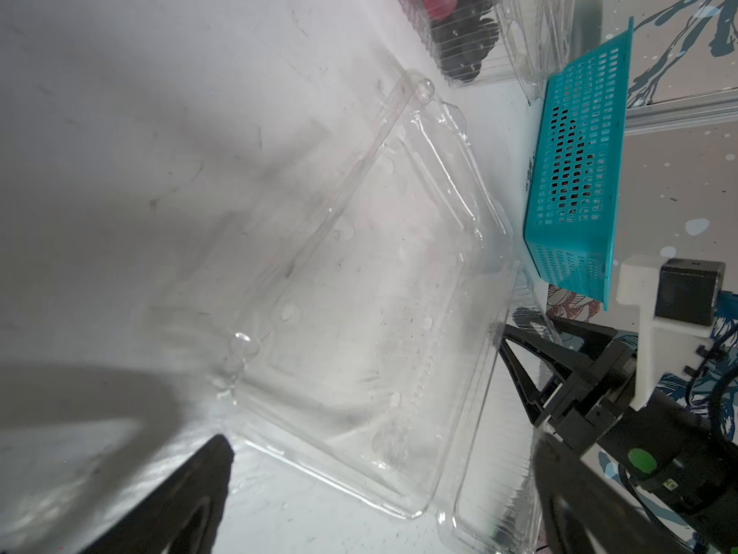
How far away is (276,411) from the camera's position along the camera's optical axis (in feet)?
0.429

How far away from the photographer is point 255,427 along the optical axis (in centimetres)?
12.4

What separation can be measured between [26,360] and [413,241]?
17.3 cm

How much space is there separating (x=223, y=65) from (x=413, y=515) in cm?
28.1

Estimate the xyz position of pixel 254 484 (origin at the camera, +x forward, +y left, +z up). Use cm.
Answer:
(12.6, 4.5, -7.7)

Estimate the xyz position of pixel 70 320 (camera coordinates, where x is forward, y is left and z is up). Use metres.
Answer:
(0.080, 0.074, -0.010)

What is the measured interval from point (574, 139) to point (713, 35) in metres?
0.322

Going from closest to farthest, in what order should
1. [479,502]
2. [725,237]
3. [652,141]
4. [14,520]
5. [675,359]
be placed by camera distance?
[14,520] < [675,359] < [479,502] < [725,237] < [652,141]

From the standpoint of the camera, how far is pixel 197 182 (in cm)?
9.8

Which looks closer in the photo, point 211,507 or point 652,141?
point 211,507

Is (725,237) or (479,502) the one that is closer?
(479,502)

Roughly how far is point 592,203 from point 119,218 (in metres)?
0.458

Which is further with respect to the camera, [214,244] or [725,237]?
[725,237]

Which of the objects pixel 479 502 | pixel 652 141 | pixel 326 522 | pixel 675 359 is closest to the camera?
pixel 326 522

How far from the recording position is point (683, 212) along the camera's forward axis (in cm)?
57.3

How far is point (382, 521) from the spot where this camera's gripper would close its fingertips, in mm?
146

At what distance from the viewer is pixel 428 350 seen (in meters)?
0.233

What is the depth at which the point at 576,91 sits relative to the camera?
44.3cm

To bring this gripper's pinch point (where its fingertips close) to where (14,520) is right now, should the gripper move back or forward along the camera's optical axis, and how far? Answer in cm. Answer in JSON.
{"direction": "back", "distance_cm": 2.0}

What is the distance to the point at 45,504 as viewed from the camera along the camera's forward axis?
80 millimetres

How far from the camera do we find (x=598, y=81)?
16.58 inches

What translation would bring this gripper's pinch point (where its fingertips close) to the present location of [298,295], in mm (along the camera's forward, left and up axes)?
(38, 34, 41)

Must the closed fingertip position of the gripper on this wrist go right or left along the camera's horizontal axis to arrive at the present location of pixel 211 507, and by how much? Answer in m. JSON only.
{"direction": "left", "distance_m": 0.046}

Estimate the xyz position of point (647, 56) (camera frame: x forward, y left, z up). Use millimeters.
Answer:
(524, -495, 366)

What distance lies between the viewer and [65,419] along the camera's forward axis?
8.1cm

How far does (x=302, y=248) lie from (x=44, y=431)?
0.087 m

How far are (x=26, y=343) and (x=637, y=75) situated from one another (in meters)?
0.850
